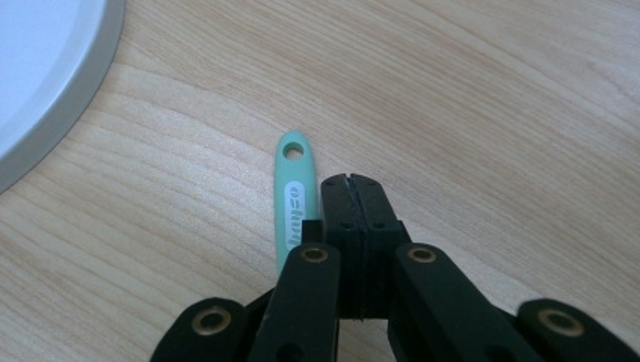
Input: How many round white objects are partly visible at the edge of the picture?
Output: Just one
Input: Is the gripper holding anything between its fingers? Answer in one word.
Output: No
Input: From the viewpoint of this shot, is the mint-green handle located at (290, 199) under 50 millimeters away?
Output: nope
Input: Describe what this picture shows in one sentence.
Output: A black robotic gripper with closed fingers is above a light wood-grain surface, with a mint-green handle that has a hole in its end beside it and part of a round white object in the upper left corner.
